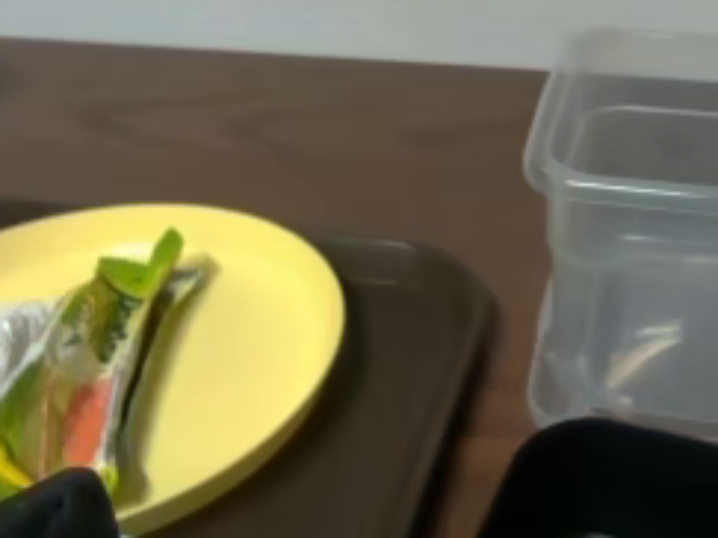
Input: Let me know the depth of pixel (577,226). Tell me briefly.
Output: Approximately 12 inches.
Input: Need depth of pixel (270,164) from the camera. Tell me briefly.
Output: 21 inches, roughly.
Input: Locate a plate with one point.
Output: (258,347)
